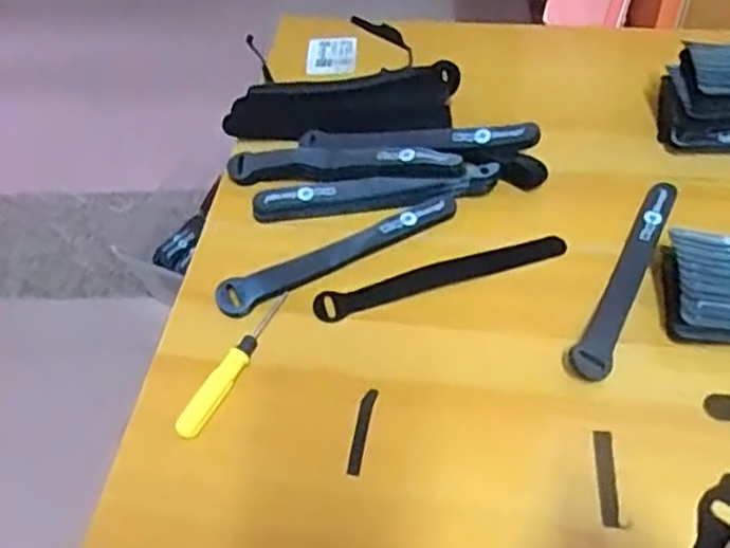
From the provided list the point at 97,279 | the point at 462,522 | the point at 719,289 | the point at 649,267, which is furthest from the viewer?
the point at 97,279

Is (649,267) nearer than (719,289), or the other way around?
(719,289)

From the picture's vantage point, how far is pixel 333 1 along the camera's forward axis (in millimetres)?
2000

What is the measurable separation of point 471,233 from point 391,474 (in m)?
0.203

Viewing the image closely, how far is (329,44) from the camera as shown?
733mm

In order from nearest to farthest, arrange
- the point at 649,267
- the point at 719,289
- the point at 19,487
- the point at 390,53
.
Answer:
the point at 719,289 → the point at 649,267 → the point at 390,53 → the point at 19,487

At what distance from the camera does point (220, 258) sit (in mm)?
554

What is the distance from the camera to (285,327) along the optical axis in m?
0.521

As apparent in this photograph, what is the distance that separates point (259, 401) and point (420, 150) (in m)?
0.238

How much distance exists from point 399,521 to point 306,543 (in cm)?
5.9

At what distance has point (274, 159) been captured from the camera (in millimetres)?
605

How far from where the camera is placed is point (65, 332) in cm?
110.8

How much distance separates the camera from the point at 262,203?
577mm

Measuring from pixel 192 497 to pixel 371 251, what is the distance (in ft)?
0.727

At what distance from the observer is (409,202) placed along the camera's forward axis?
0.576 m

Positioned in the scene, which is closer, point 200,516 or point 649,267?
point 200,516

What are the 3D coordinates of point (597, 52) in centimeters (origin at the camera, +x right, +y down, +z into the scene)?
(22.8, -21.8, 70.5)

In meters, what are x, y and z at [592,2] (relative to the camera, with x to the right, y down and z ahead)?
(0.266, -0.317, 0.837)

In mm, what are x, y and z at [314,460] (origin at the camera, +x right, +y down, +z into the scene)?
(-32, 121, 463)

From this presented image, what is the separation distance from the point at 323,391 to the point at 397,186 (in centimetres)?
18.5

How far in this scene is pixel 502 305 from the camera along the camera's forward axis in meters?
0.530

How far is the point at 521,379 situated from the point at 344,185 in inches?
8.35

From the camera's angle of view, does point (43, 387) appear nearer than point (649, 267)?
No
